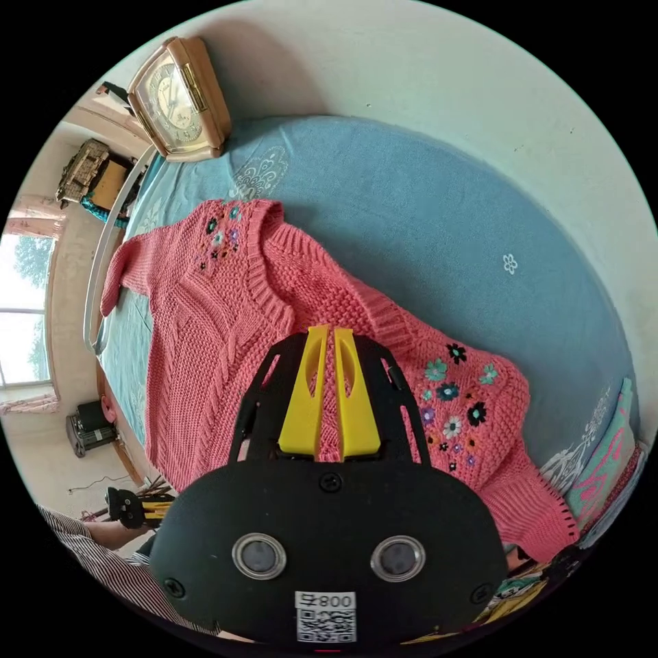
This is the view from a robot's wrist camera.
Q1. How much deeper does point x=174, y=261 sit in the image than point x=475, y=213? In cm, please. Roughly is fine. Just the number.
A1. 9

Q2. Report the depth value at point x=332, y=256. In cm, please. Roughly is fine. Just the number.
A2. 18

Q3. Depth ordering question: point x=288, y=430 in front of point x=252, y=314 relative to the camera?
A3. Yes.

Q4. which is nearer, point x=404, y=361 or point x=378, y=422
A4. point x=378, y=422

